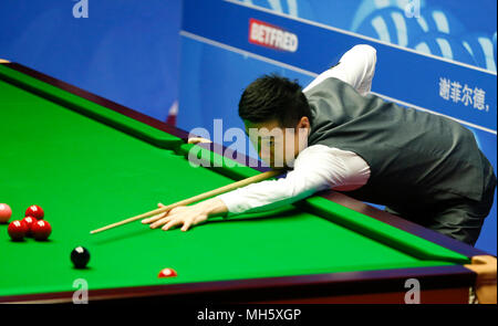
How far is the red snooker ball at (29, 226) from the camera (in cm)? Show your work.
Opposite edges: (29, 216), (29, 236)
True size ~ 5.2 cm
Apparent size = 236 - 216 = 20 px
Focal length ~ 1620 px
Depth = focal length * true size / apparent size = 1620 * 5.2 / 20 = 421.2 cm
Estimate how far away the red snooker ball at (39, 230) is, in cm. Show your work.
Opposite edges: (30, 230), (51, 230)
True size ~ 5.6 cm
Apparent size = 51 - 30 = 21 px
Depth = focal length * true size / apparent size = 1620 * 5.6 / 21 = 432.0 cm
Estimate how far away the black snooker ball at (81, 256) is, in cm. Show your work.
Opposite edges: (80, 245), (80, 269)
True size ~ 5.5 cm
Apparent size = 269 - 245 = 24 px
Depth = focal length * true size / apparent size = 1620 * 5.5 / 24 = 371.2 cm
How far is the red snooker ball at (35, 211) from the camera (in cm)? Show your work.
Opposite edges: (24, 213), (44, 213)
True size ~ 5.4 cm
Apparent size = 44 - 24 = 20 px
Depth = focal length * true size / apparent size = 1620 * 5.4 / 20 = 437.4 cm
